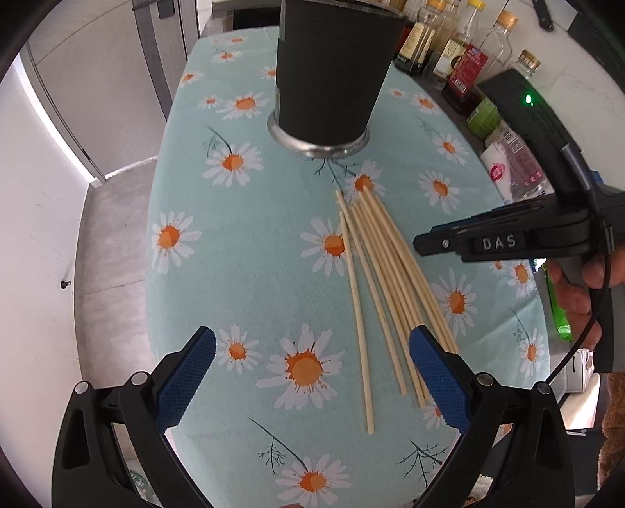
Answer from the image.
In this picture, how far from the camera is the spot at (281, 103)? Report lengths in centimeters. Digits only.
19.9
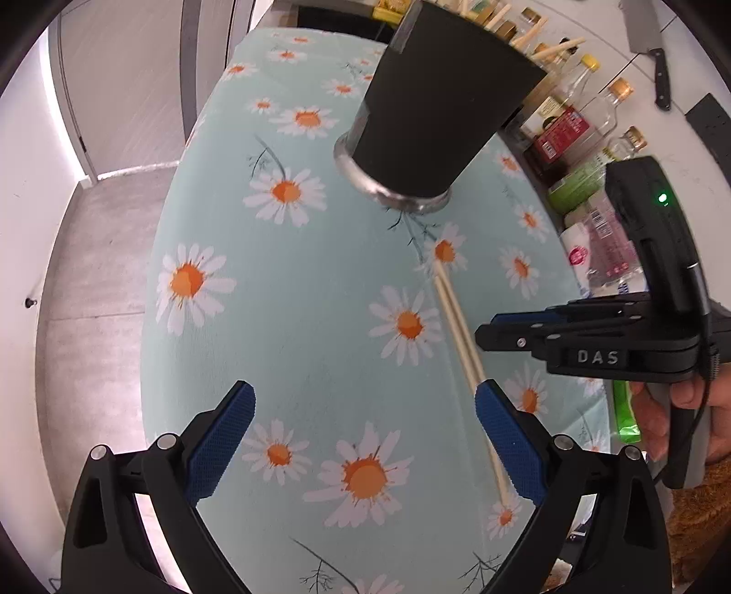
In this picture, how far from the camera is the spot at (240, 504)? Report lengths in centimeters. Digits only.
11.6
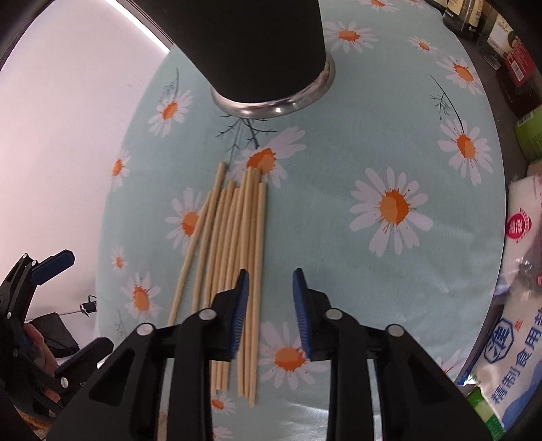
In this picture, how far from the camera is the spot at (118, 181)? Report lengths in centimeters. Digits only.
19.9
